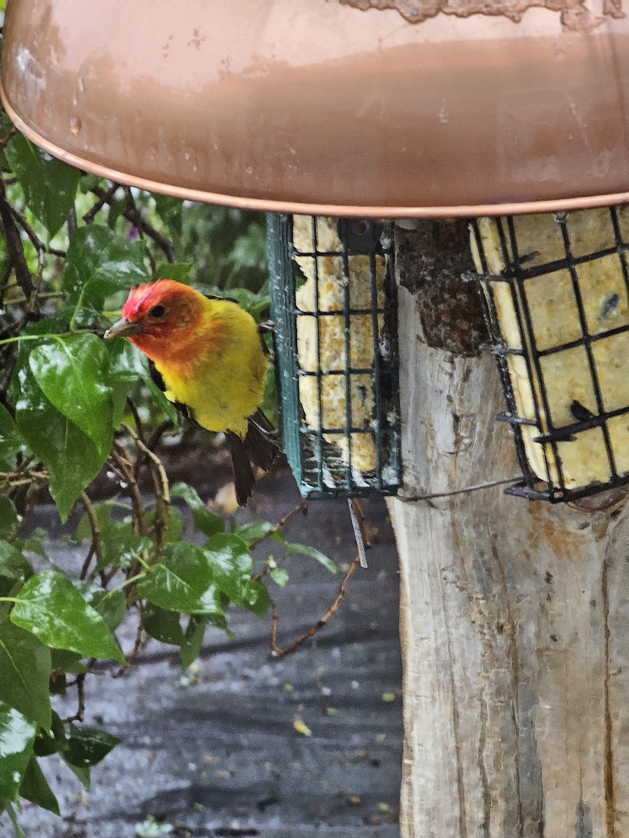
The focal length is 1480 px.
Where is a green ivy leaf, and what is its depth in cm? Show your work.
Pixel: (56, 443)
Endpoints: (19, 371), (81, 490)
Span in pixels = √((81 - 19)² + (490 - 371)²) = 134 px
Physical span ≈ 5.6 cm
Depth = focal length · physical span / span in pixels = 1480 · 5.6 / 134 = 61.9 cm
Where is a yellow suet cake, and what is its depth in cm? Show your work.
Pixel: (335, 339)
Endpoints: (326, 218), (358, 469)
Span in pixels = √((358 - 326)² + (469 - 218)²) = 253 px
Physical span ≈ 11.5 cm
Depth = focal length · physical span / span in pixels = 1480 · 11.5 / 253 = 67.3 cm
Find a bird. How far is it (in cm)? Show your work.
Pixel: (206, 367)
Endpoints: (151, 283), (270, 466)
Span in pixels = √((270 - 151)² + (466 - 283)²) = 218 px
Physical span ≈ 11.5 cm
Depth = focal length · physical span / span in pixels = 1480 · 11.5 / 218 = 78.1 cm
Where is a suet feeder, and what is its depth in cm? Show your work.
Pixel: (337, 353)
Endpoints: (324, 218), (349, 494)
Span in pixels = √((349 - 324)² + (494 - 218)²) = 277 px
Physical span ≈ 12.6 cm
Depth = focal length · physical span / span in pixels = 1480 · 12.6 / 277 = 67.3 cm
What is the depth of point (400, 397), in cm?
66.1
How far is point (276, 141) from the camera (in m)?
0.429
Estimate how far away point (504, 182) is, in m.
0.423
